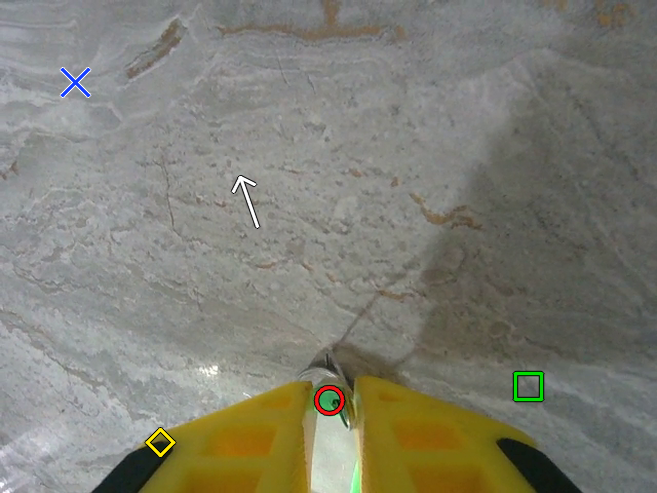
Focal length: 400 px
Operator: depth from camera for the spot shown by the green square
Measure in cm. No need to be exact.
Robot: Around 9 cm.
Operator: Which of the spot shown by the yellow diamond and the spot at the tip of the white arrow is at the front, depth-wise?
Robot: The spot shown by the yellow diamond.
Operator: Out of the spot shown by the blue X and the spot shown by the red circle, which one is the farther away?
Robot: The spot shown by the blue X.
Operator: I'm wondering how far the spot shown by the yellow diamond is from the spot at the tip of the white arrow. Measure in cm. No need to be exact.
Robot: Around 6 cm.
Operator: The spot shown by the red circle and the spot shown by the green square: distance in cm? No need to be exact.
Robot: Around 5 cm.
